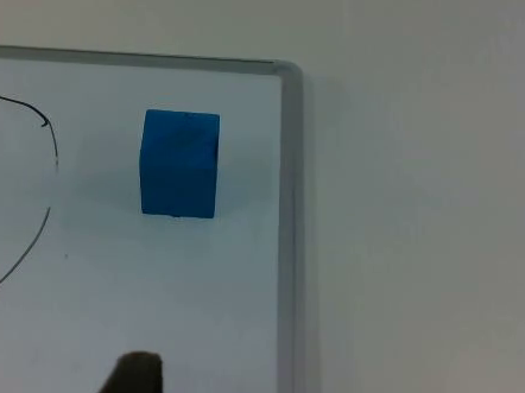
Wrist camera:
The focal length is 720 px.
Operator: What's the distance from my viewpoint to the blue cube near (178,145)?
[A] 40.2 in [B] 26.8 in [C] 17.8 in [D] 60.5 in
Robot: C
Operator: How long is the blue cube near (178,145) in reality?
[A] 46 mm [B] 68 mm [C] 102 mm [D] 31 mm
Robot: B
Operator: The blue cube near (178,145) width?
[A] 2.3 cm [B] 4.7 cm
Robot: B
